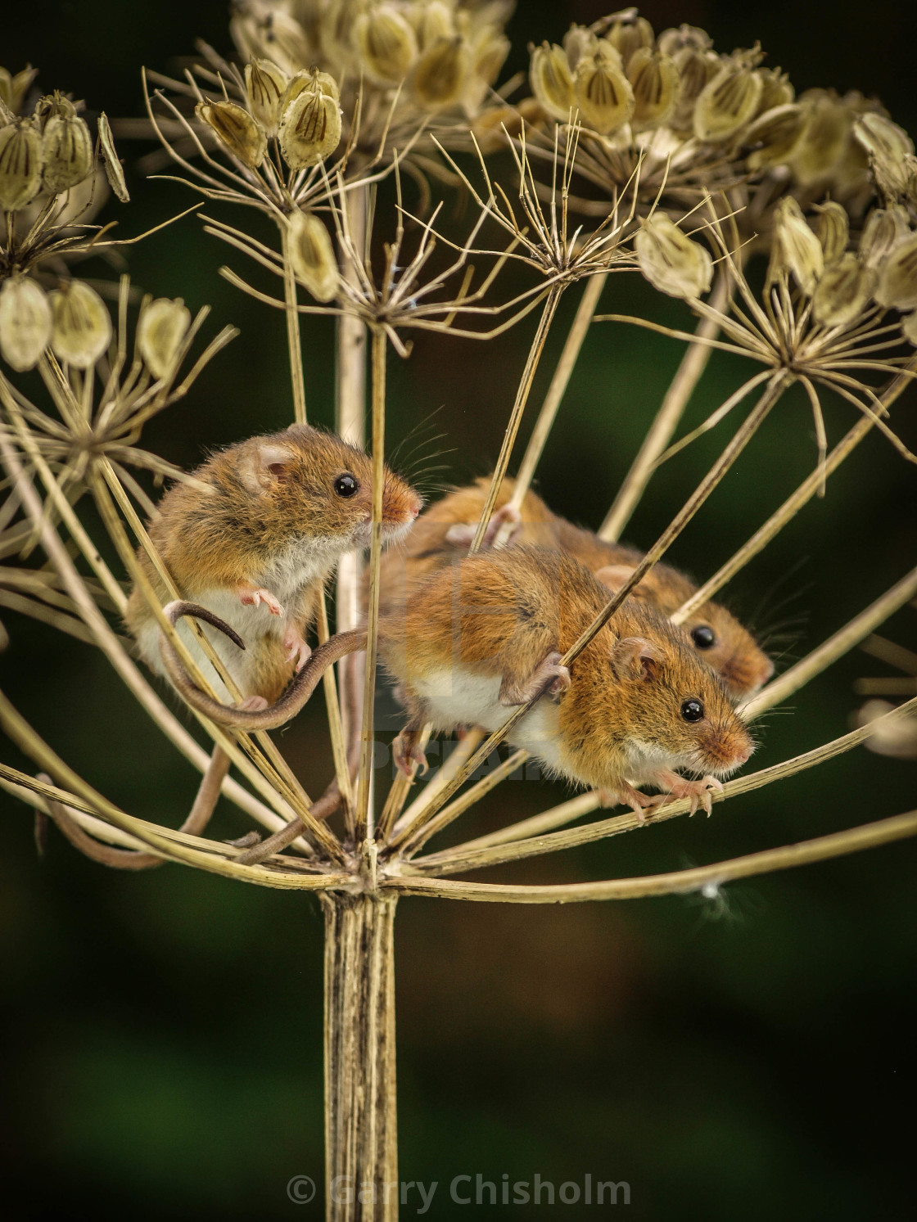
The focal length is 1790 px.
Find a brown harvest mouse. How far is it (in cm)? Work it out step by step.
Location: (594, 552)
Edge pixels: (421, 518), (773, 665)
Apparent size = sqrt((773 - 421)^2 + (665 - 518)^2) = 381 px
Real size ≈ 5.8 cm
Distance = focal length * real size / apparent size = 1790 * 5.8 / 381 = 27.2 cm
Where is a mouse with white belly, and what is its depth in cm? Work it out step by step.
Location: (584, 701)
Edge pixels: (394, 612), (746, 759)
Apparent size = sqrt((746 - 394)^2 + (759 - 612)^2) = 381 px
Real size ≈ 5.0 cm
Distance = focal length * real size / apparent size = 1790 * 5.0 / 381 = 23.5 cm
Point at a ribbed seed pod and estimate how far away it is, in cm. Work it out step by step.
Location: (795, 248)
Edge pixels: (785, 198), (807, 296)
Apparent size = sqrt((807 - 785)^2 + (296 - 198)^2) = 100 px
Real size ≈ 1.2 cm
Distance = focal length * real size / apparent size = 1790 * 1.2 / 100 = 21.5 cm
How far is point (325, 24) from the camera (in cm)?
26.9
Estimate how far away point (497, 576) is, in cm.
23.4
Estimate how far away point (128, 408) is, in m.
0.20
